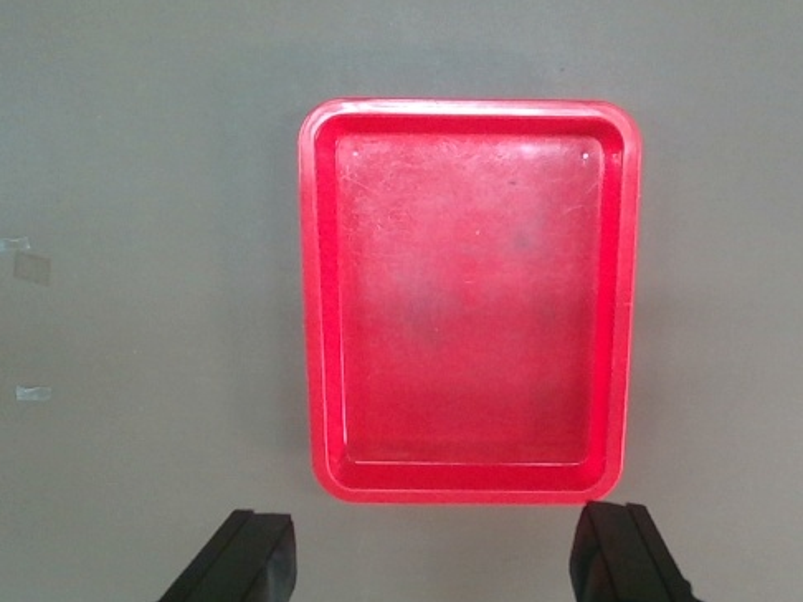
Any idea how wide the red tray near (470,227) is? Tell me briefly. The red tray near (470,227) measures 26.1 cm across.
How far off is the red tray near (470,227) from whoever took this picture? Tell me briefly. In this image, the depth of the red tray near (470,227) is roughly 53.0 cm.
